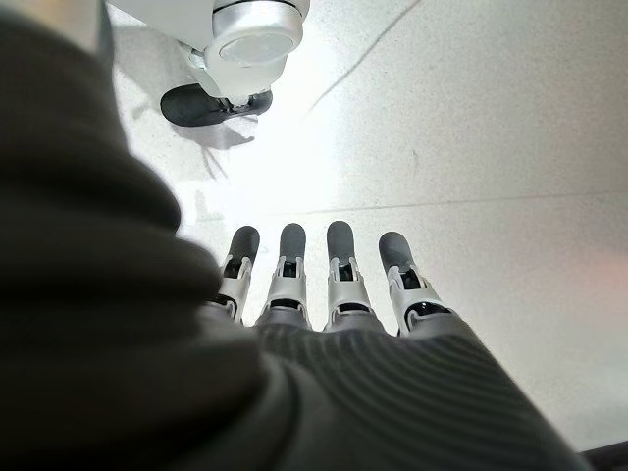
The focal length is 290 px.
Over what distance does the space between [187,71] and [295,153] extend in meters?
0.216

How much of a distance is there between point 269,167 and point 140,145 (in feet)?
0.692

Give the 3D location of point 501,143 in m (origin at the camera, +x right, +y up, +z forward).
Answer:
(0.432, 0.194, 0.592)

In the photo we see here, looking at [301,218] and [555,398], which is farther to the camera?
[555,398]

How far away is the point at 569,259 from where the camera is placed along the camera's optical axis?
695mm

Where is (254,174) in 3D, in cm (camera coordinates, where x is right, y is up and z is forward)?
(-6.3, 11.6, 52.1)

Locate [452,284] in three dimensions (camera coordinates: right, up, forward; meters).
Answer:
(0.374, -0.105, 0.669)

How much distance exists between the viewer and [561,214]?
0.655m

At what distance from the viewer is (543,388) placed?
80.4 cm

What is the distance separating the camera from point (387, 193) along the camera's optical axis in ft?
1.926

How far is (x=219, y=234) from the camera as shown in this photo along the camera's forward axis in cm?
52.6

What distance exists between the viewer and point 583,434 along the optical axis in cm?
89.7

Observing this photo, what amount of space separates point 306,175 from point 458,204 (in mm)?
338

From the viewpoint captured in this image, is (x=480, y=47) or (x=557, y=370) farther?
(x=557, y=370)

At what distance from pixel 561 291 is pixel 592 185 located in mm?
264

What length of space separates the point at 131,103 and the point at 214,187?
173 millimetres

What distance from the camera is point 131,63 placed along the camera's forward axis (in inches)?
16.91

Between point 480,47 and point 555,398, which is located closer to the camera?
point 480,47

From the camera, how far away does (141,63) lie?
432 millimetres

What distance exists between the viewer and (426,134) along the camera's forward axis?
568mm

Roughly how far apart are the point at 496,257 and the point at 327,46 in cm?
57.9
